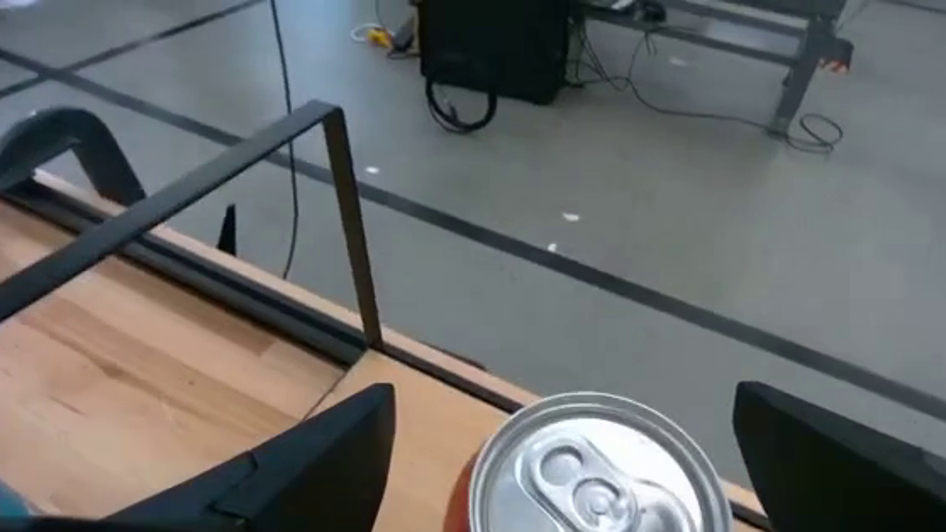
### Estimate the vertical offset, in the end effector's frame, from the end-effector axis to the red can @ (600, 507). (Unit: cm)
2.3 cm down

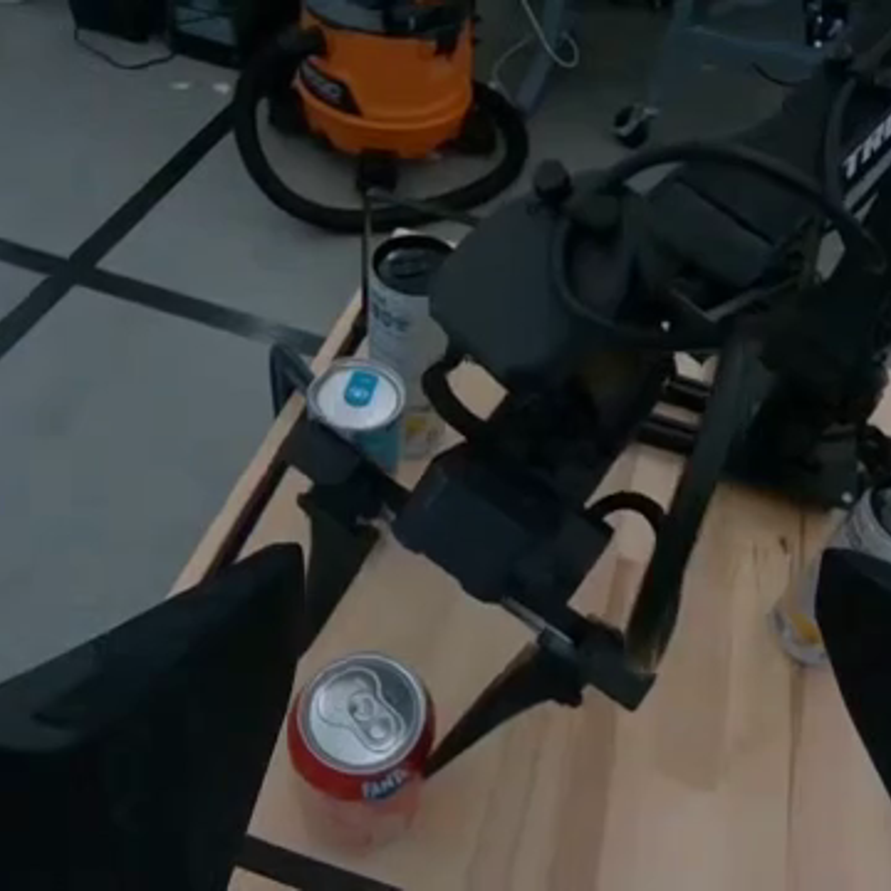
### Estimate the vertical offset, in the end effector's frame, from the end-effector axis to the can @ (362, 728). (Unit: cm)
16.9 cm down

